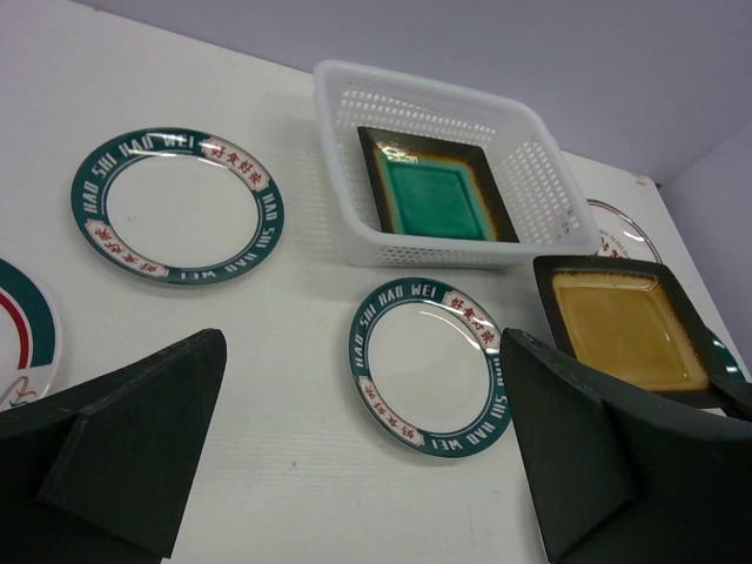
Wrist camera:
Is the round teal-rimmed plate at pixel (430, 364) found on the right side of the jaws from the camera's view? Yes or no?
Yes

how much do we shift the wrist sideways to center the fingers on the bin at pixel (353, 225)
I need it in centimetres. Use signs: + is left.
1.8

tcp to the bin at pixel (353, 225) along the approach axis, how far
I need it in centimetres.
23.4

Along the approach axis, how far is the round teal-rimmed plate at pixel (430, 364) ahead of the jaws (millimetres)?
167

